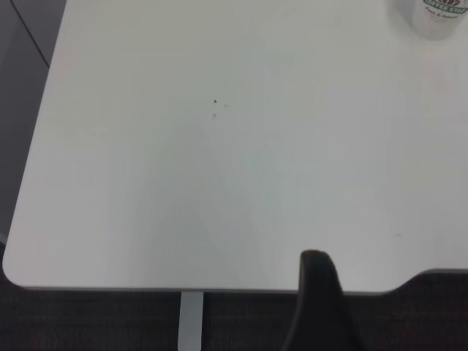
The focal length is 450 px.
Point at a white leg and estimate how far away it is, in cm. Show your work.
Location: (191, 318)
Edges: (179, 321), (202, 322)
Span in pixels = √((202 − 179)² + (322 − 321)²) = 23 px
Actual span ≈ 6.1 cm
Distance from the camera = focal length × actual span / span in pixels = 450 × 6.1 / 23 = 119.3 cm
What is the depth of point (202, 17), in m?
0.634
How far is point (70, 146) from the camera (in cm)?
54.4
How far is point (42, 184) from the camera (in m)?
0.522
